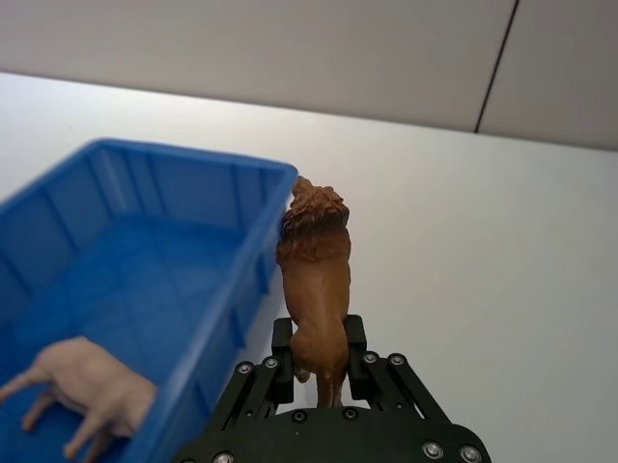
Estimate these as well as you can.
<question>How much is the width of the brown lion doll seen at <315, 261>? A rough figure will do.</question>
<answer>1 in.</answer>
<question>What is the true length of the brown lion doll seen at <315, 261>, not its size in pixels? A rough figure will do.</question>
<answer>3 in.</answer>
<question>I'd like the distance from the camera to the pink figurine seen at <82, 385>.
(a) 7 in
(b) 16 in</question>
<answer>(a) 7 in</answer>
